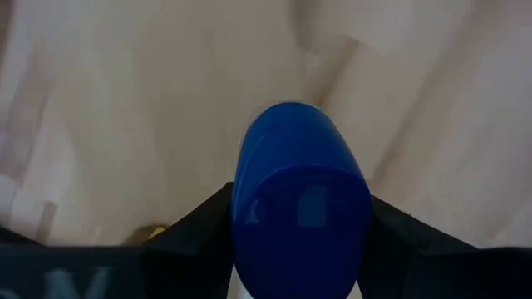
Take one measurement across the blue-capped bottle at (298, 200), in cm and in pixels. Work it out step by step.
Real span ~ 4.1 cm
Opposite edges: (231, 200), (371, 200)
Apparent span = 371 - 231 = 140 px
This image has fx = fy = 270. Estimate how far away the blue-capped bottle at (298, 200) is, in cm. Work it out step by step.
Distance = focal length * real span / apparent span = 270 * 4.1 / 140 = 7.9 cm
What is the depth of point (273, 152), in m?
0.082
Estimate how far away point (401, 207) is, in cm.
26.5
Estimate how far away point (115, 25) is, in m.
0.201
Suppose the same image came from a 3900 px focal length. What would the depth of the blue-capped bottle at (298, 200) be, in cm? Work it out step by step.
Distance = focal length * real span / apparent span = 3900 * 4.1 / 140 = 114.2 cm
